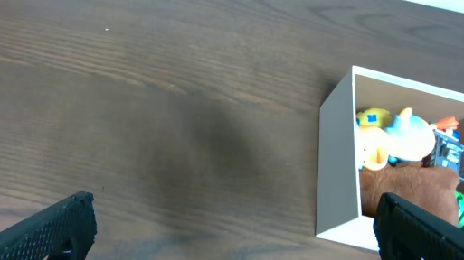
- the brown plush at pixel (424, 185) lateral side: right
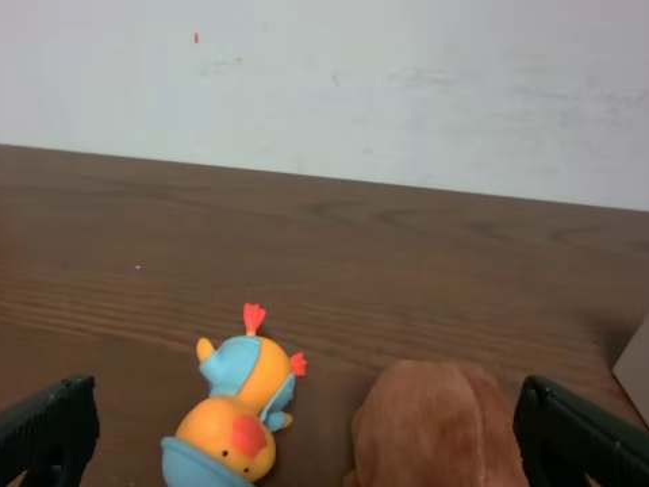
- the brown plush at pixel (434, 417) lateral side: right
